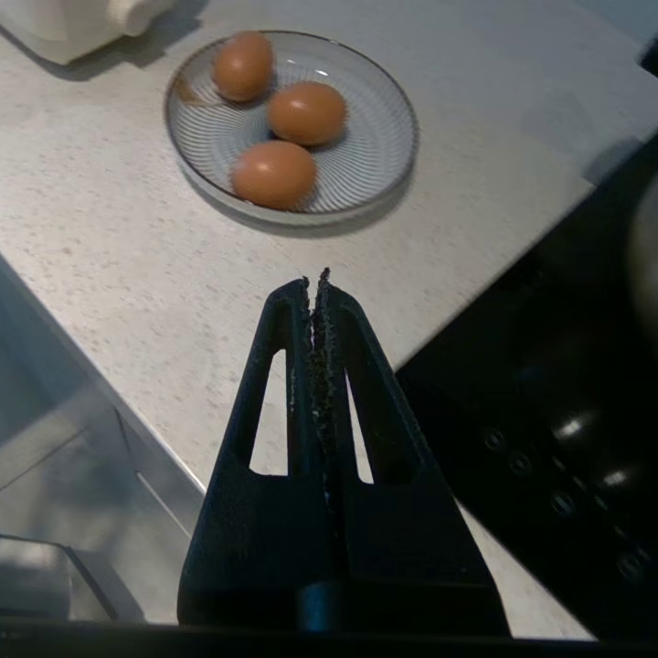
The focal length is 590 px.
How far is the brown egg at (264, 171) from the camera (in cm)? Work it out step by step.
Physical size ≈ 5.2 cm
Edge pixels: (236, 164), (314, 183)
Apparent size = √((314 − 236)² + (183 − 164)²) = 80 px
Depth = focal length × physical size ÷ apparent size = 590 × 5.2 ÷ 80 = 38.4 cm
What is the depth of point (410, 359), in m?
0.360
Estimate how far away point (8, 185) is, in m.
0.400
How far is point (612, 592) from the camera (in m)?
0.302
